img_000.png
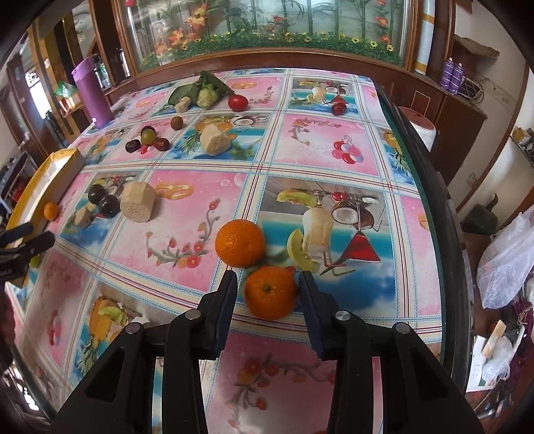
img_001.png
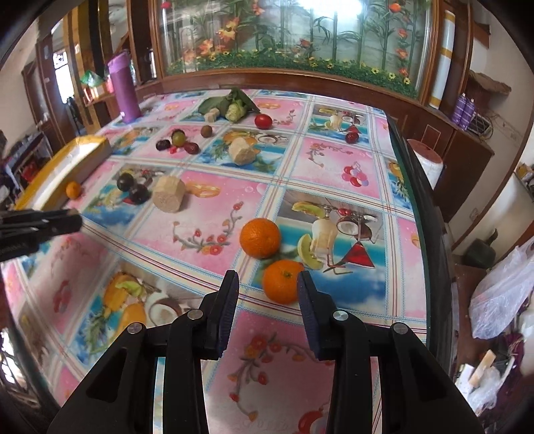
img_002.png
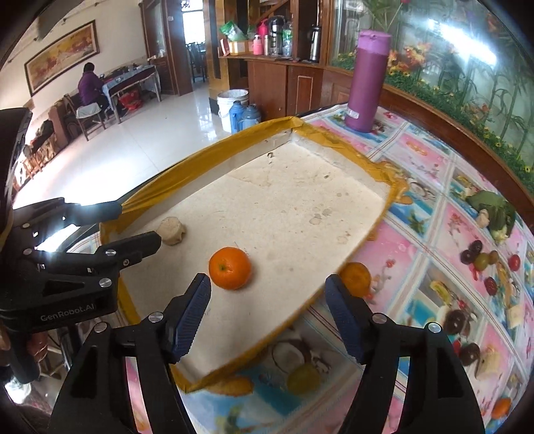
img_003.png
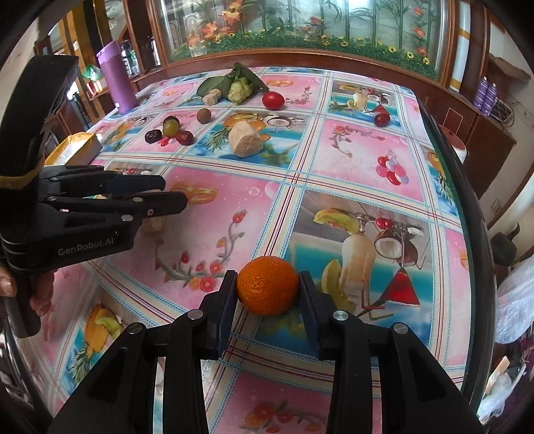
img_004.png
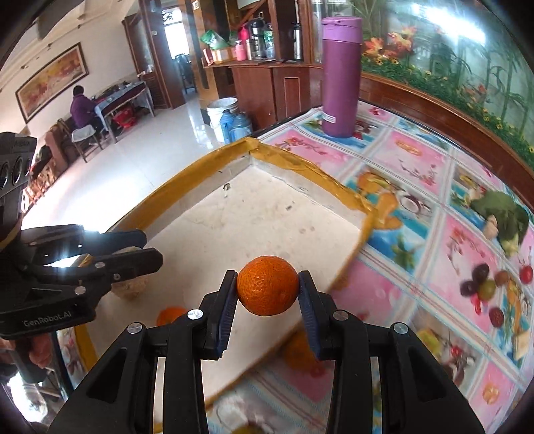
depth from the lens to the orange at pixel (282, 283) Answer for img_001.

~14.3 cm

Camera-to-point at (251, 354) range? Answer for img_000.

~11.8 cm

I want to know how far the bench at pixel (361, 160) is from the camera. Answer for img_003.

~19.7 cm

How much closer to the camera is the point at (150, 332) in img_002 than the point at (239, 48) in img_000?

80.3 cm

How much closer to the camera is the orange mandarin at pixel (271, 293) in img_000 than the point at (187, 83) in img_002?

273.3 cm

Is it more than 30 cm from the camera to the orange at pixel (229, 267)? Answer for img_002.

no

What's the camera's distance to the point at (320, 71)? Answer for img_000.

~35.4 cm

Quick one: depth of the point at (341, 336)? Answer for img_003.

~6.7 cm

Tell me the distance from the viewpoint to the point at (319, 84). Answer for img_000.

~33.0 cm

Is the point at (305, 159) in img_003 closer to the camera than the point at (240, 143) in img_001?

yes

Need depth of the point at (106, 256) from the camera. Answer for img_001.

~18.0 cm

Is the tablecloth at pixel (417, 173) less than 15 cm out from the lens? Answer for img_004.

no

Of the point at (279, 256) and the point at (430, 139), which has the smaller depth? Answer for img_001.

the point at (279, 256)

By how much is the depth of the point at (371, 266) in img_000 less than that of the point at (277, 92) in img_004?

103.1 cm

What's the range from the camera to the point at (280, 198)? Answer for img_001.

~23.4 cm

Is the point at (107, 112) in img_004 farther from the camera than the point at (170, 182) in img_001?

yes

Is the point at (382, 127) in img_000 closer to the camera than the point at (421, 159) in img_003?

no

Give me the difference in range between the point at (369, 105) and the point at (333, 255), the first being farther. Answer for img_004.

~19.7 cm

